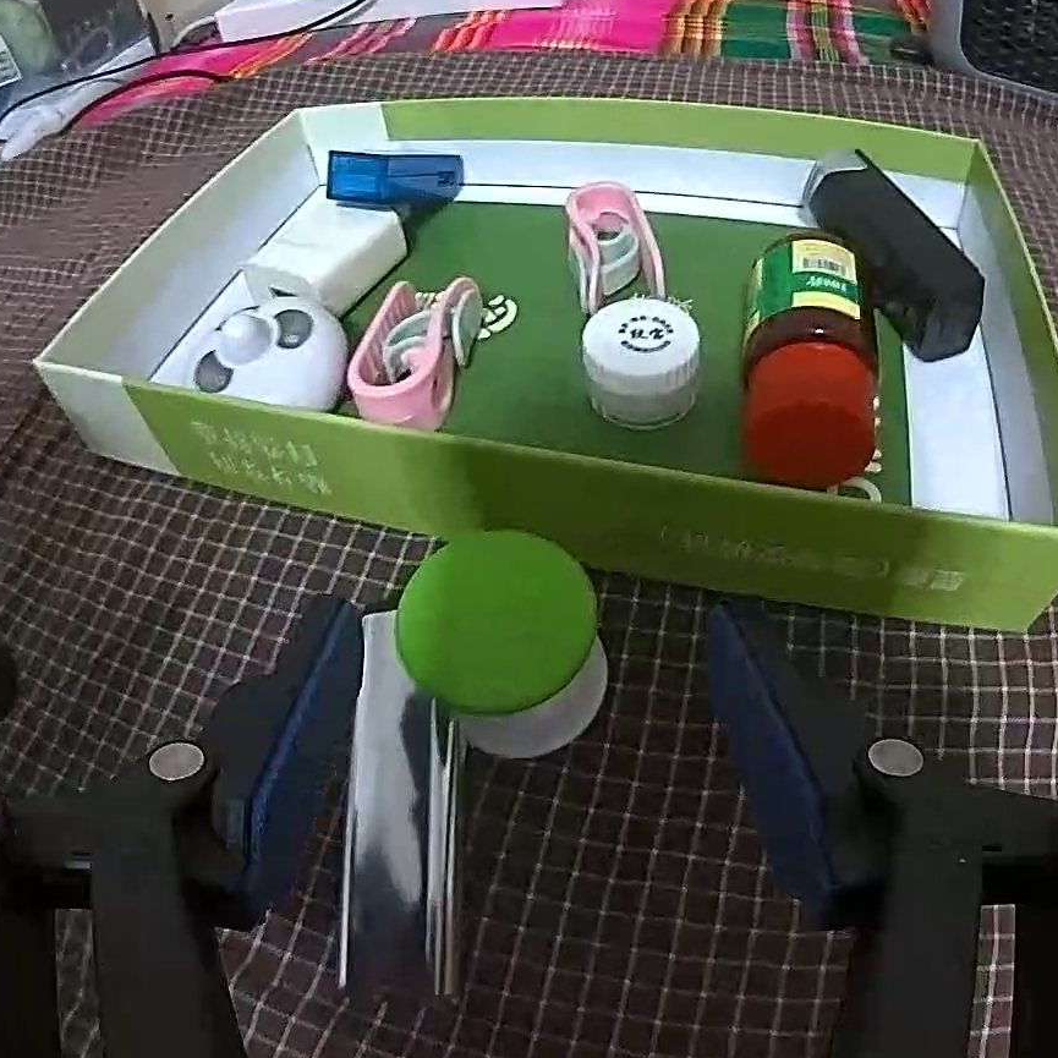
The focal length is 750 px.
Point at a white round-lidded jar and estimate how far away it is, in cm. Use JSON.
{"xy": [640, 349], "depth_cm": 16.3}
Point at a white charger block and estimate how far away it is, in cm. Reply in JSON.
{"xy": [344, 257], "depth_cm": 20.3}
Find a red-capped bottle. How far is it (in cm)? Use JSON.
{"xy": [815, 361], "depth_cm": 14.1}
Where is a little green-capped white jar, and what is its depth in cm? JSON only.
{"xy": [503, 654], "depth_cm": 11.3}
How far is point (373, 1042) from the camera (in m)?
0.092
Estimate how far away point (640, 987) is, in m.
0.096
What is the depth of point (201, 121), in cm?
32.6
